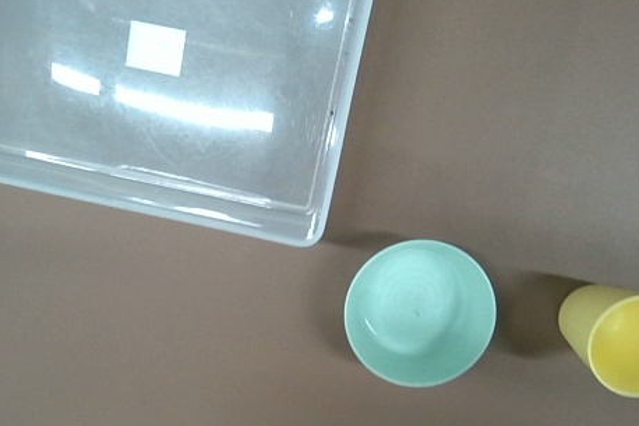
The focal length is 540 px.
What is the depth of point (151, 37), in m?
0.433
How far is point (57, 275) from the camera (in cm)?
47.9
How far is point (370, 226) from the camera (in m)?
0.459
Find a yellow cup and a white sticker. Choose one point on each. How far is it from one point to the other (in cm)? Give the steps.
Yellow cup: at (635, 340), depth ≈ 43.6 cm
White sticker: at (154, 43), depth ≈ 43.4 cm
Offset across the image ≈ 45.8 cm
Depth offset = 43.6 − 43.4 = 0.2 cm
Total distance = √(offset across the image² + depth offset²) = √(45.8² + 0.2²) = 45.8 cm
